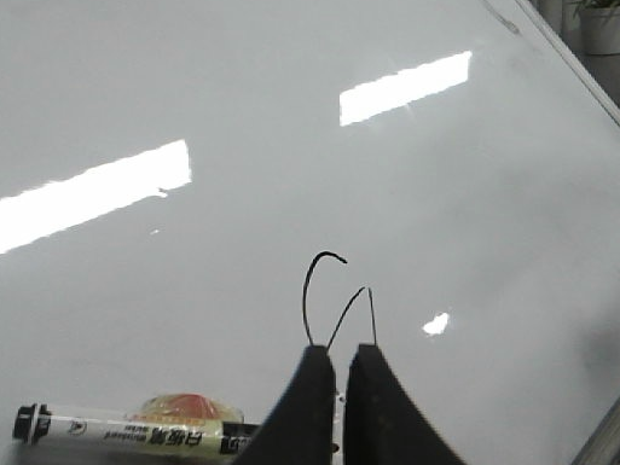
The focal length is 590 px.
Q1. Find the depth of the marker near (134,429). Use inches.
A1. Roughly 9.9in from the viewpoint.

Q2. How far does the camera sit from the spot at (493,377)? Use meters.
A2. Somewhere near 0.375m.

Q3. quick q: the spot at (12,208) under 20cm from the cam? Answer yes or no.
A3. No.

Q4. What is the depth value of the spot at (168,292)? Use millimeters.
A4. 312mm.

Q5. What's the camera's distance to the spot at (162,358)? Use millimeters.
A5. 296mm from the camera.

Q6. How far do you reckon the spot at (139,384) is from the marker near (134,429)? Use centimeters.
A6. Roughly 3.6cm.

